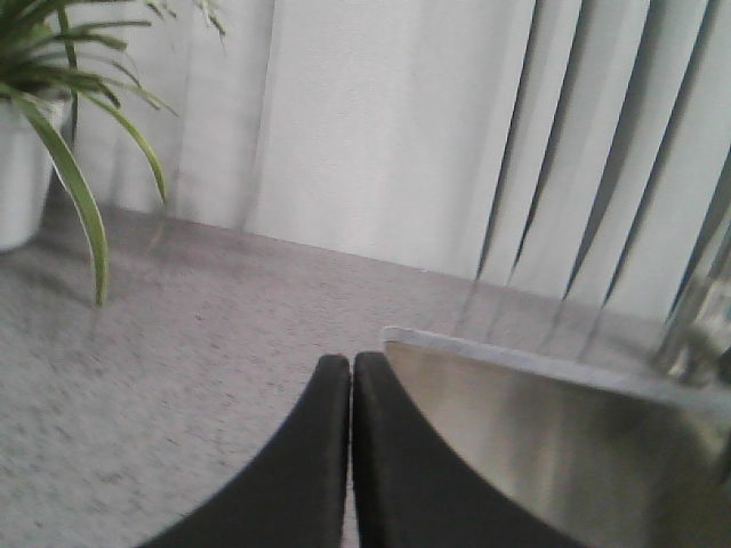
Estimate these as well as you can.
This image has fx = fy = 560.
Estimate the distance between the camera and the spot at x=706, y=393.
51.1 centimeters.
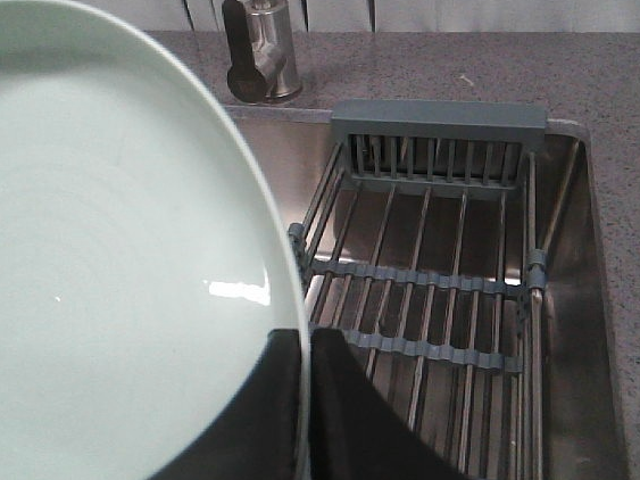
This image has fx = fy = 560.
Estimate the distance between the camera and the drying rack seen at x=432, y=305.
44.8 centimeters.
